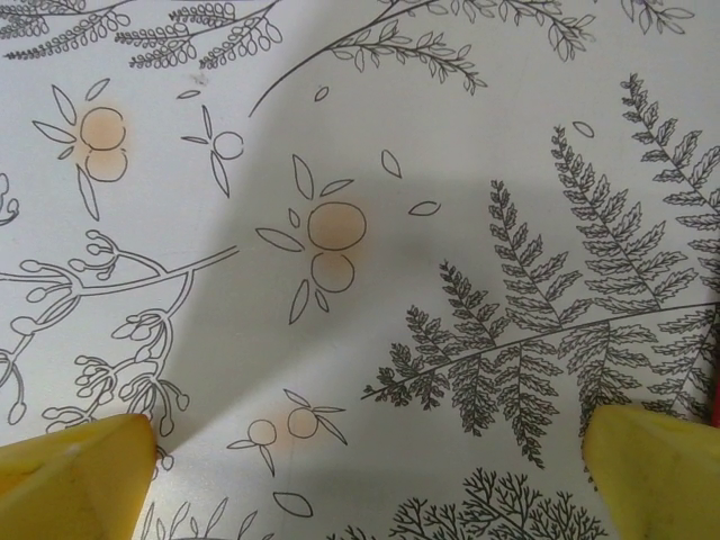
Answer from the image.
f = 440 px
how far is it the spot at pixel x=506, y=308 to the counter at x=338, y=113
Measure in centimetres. Around 5.7 centimetres, point to point.
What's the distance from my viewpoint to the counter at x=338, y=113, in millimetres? Roughly 97 millimetres from the viewpoint.
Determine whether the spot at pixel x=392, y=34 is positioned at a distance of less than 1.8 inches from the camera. No
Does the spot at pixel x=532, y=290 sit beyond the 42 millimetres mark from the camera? Yes
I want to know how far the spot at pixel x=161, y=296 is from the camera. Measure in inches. Its depth is about 3.8 inches.
